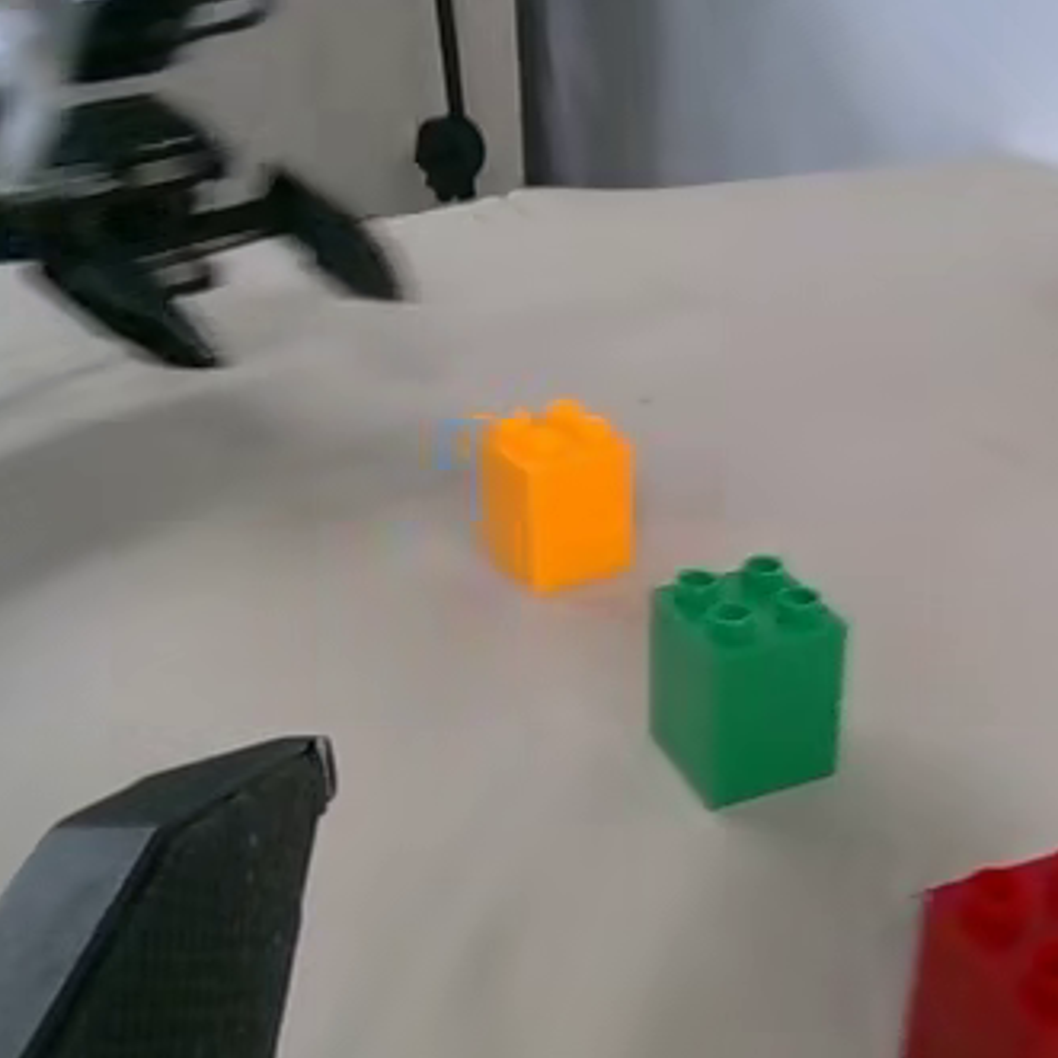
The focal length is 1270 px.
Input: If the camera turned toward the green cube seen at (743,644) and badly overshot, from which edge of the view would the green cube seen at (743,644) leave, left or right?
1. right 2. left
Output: 2
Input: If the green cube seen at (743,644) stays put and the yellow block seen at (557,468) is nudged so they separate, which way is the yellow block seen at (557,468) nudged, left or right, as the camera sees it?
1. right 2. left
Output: 2
